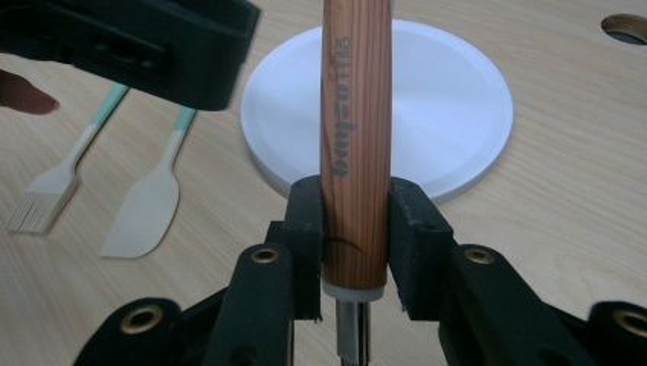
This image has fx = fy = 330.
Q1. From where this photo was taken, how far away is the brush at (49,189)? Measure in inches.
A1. I'd estimate 9.4 inches.

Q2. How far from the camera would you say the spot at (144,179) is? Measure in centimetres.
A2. Roughly 24.5 centimetres from the viewpoint.

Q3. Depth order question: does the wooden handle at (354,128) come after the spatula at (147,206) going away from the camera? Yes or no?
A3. no

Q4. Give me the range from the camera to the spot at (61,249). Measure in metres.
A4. 0.218 metres, roughly.

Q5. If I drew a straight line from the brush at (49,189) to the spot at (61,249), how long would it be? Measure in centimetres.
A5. Around 5.1 centimetres, point to point.

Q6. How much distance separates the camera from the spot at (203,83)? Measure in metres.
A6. The camera is 0.094 metres from the spot at (203,83).

